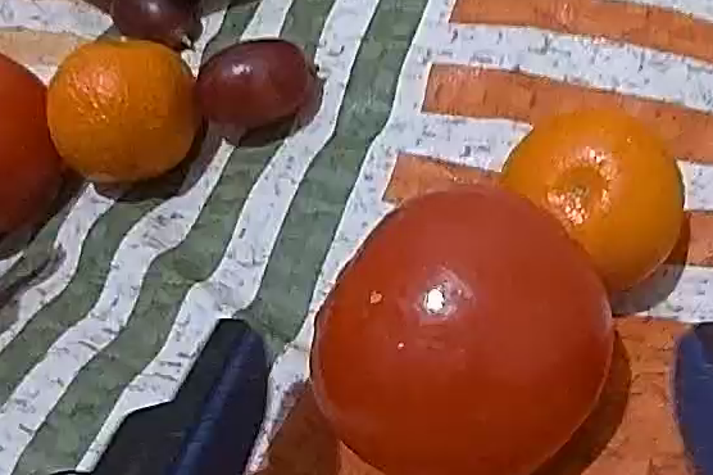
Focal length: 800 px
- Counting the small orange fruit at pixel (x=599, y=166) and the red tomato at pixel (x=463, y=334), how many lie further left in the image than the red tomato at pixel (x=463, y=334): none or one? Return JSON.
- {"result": "none"}
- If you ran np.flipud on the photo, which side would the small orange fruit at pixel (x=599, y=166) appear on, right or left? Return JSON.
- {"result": "right"}
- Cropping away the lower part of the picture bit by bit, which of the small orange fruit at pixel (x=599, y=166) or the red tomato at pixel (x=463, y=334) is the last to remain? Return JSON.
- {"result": "the small orange fruit"}
